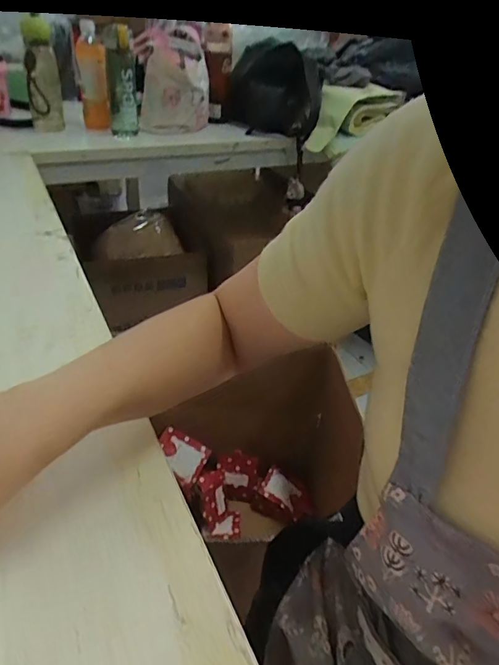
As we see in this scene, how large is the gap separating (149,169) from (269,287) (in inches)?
33.75

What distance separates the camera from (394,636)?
0.333 meters

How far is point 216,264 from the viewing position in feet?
5.087

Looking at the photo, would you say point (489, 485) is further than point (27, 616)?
No

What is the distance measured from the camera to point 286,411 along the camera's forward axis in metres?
1.165

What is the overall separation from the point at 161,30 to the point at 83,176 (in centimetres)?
51.5

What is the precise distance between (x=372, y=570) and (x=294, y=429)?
34.24 inches

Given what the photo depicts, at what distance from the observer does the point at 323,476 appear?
1172 millimetres

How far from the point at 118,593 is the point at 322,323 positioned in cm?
20.9

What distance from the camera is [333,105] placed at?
1.195 metres

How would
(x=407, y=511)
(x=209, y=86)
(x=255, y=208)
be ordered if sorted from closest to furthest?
(x=407, y=511) → (x=209, y=86) → (x=255, y=208)

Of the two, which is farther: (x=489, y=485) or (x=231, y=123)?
(x=231, y=123)

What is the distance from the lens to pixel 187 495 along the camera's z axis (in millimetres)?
1056

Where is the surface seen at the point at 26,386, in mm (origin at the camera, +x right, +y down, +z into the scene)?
(-134, 33, 289)

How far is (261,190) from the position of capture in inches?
63.75

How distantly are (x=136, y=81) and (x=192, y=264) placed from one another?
53.3 cm

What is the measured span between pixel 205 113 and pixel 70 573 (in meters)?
1.085

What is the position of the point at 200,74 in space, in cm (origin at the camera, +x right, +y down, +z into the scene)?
(-11.1, -58.3, 107.7)

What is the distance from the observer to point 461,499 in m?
0.251

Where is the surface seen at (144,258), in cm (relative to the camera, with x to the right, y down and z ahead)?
(-30.5, -21.5, 139.1)

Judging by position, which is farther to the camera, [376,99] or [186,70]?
[376,99]

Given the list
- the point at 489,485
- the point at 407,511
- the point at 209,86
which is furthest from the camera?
the point at 209,86

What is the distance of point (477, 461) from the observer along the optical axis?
0.805 ft
